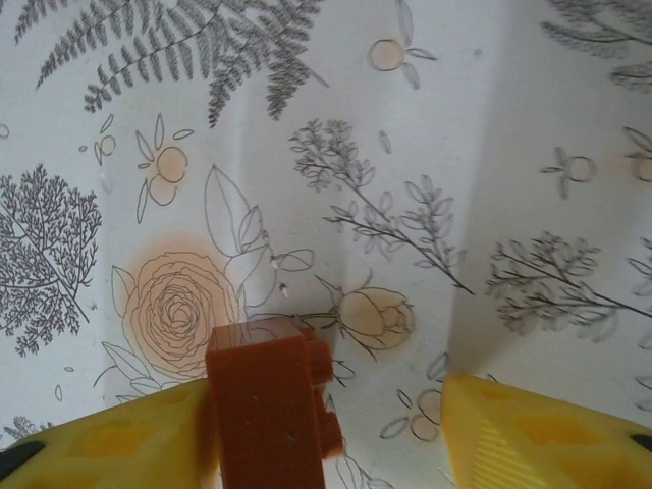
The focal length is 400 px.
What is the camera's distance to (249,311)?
0.361 ft

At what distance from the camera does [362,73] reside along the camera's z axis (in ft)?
0.326

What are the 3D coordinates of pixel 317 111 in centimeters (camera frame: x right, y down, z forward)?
(-0.3, -3.4, 10.3)

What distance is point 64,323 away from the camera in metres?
0.128

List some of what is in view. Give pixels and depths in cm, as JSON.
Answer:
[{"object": "brown-orange lego", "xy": [267, 408], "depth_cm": 7.5}]

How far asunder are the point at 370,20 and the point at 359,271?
63 mm

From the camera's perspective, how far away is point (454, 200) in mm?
94

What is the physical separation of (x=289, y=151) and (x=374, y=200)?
0.026m

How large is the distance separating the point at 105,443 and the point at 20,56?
0.131m

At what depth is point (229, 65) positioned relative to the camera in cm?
11.0

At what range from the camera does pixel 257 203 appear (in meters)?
0.108

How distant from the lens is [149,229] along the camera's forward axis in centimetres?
11.8

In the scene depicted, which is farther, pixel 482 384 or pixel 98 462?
pixel 482 384

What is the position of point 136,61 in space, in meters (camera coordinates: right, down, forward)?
(-0.058, -0.055, 0.119)

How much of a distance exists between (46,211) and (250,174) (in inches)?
2.95

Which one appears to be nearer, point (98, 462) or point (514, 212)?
point (98, 462)

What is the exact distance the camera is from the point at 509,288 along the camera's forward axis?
91mm

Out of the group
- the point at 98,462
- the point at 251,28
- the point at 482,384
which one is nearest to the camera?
the point at 98,462
